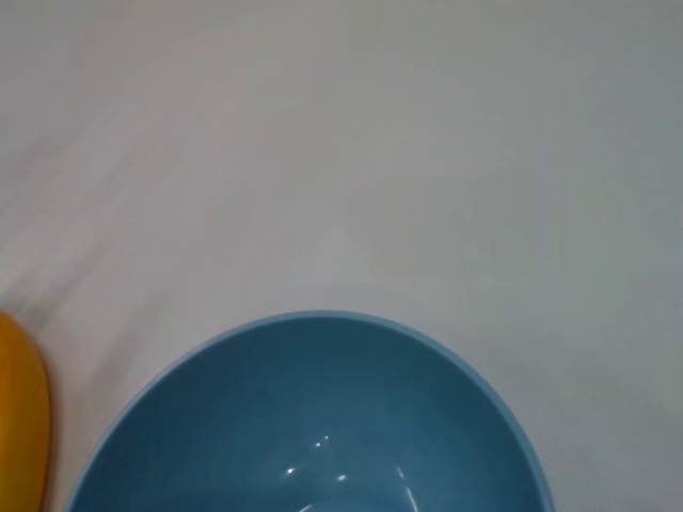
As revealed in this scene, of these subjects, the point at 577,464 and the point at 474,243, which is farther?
the point at 474,243

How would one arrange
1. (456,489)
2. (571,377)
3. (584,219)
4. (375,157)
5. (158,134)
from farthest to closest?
(158,134) > (375,157) > (584,219) > (571,377) > (456,489)

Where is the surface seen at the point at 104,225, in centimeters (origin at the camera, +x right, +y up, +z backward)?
(-14.9, 1.9, -39.7)

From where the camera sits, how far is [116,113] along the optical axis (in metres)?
0.464

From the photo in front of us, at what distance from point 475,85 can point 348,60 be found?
93mm

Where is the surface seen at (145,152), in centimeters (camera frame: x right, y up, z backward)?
(-13.4, 7.0, -42.9)

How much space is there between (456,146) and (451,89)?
49mm

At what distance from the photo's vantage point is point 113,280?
14.45 inches

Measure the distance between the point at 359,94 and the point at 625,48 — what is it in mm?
156

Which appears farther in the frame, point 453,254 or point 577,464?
point 453,254

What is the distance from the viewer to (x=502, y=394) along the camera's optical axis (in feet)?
0.885

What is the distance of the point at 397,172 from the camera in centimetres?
36.0

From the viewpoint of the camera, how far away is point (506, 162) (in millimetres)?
343

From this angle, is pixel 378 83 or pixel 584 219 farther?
pixel 378 83

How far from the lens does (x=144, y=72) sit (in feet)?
1.598

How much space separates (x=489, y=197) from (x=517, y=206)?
0.015m

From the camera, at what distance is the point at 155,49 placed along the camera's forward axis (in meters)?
0.502

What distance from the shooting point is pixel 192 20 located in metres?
0.512

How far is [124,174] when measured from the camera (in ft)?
1.383

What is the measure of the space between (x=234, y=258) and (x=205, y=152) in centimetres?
9.5

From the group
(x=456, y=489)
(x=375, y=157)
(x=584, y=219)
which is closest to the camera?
(x=456, y=489)

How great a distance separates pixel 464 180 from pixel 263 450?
0.176m

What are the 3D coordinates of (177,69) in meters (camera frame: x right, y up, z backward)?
(-0.125, 0.138, -0.477)
